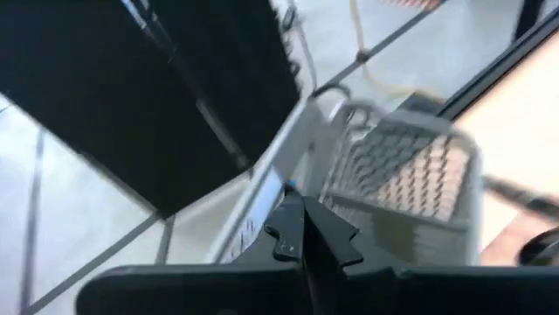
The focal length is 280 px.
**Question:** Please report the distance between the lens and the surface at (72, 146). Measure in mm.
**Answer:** About 1117 millimeters from the camera.

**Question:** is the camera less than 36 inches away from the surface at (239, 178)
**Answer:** No

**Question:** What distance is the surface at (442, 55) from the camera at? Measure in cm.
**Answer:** 156.8 centimeters or so.

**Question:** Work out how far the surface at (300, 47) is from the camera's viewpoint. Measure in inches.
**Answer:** It's 84.7 inches away.

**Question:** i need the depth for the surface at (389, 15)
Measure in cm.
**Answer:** Roughly 199.9 centimeters.

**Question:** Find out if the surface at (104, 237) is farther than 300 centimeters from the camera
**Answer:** No

